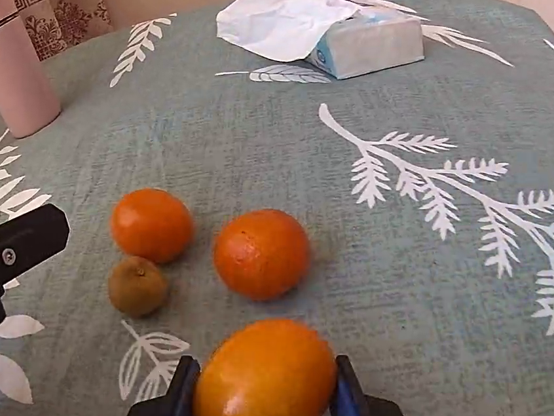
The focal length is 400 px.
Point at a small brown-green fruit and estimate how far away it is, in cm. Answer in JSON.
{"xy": [137, 285], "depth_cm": 16.5}
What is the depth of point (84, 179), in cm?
26.5
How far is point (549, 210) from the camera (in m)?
0.171
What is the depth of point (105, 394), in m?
0.153
